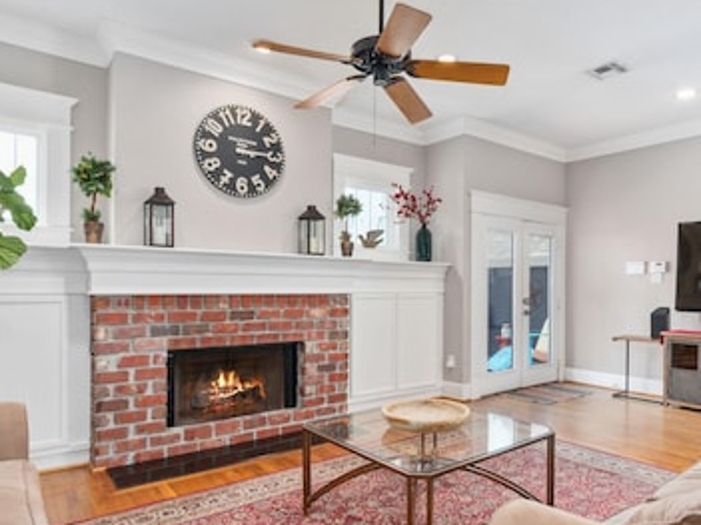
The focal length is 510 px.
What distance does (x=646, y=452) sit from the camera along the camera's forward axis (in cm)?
316

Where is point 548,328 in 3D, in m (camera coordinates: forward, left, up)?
(5.46, -2.18, -0.73)

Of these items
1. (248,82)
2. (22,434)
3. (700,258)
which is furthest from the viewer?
(700,258)

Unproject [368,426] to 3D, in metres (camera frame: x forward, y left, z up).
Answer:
(2.49, -0.10, -0.81)

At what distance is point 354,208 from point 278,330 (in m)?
1.17

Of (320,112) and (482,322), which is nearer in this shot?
(320,112)

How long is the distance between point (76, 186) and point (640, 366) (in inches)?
202

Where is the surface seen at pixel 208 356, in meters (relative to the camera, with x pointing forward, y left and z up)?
(3.56, 0.96, -0.65)

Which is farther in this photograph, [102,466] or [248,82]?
[248,82]

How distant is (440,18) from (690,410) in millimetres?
3792

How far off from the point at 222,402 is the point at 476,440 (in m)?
2.01

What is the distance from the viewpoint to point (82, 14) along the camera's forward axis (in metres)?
3.15

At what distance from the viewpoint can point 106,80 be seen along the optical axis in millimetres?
3496

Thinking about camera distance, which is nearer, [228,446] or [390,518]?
[390,518]

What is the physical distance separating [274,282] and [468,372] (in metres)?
2.10

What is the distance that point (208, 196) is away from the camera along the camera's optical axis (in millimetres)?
3607

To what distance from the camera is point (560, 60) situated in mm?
3584

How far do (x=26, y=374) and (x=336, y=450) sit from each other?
1867mm

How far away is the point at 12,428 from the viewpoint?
204cm

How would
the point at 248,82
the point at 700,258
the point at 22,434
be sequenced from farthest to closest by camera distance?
1. the point at 700,258
2. the point at 248,82
3. the point at 22,434

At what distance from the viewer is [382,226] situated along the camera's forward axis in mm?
4861

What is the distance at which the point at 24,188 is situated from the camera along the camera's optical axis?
3.30 metres

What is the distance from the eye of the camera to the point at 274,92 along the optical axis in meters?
3.89
